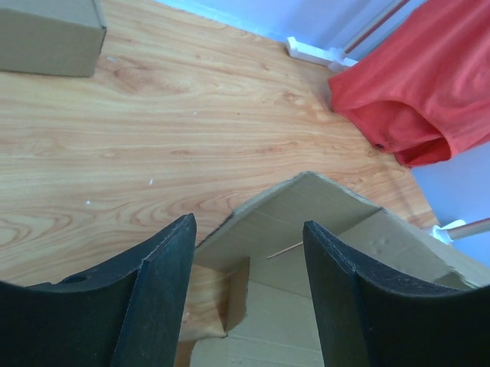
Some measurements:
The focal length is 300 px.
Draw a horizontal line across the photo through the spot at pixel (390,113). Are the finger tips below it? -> yes
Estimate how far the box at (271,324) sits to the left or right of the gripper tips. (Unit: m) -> right: 0.023 m
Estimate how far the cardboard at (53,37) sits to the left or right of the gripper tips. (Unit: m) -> left: 0.178 m
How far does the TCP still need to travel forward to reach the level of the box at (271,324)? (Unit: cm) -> about 0.9 cm
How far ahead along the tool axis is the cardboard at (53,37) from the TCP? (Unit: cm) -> about 18.4 cm
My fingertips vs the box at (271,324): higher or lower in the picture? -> higher
